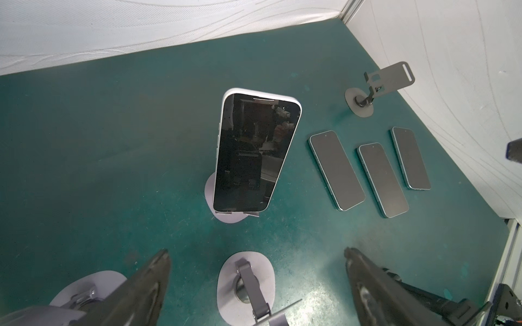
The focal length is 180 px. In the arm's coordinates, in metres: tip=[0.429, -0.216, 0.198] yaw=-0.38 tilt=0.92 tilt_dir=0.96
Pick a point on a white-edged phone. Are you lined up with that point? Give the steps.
White-edged phone: at (260, 117)
Spot straight below the gripper: (220, 250)
Gap right in the image: about 0.009 m
Gap up in the image: about 0.102 m
Image right, in the arm's axes = (cos(yaw), sin(yaw)) = (cos(-0.38), sin(-0.38)) = (0.929, -0.371)
Image up, in the arm's axes = (-sin(yaw), cos(yaw)) = (0.371, 0.929)
Move = gap right * image right + gap up * image up = 0.009 * (0.929, -0.371) + 0.102 * (0.371, 0.929) = (0.046, 0.091) m
Target = tip + move = (0.429, -0.216) + (0.046, 0.091) = (0.475, -0.125) m
Distance to move = sqrt(0.046^2 + 0.091^2) = 0.102 m
Lined up (within 0.02 m)? 0.102 >= 0.02, so no
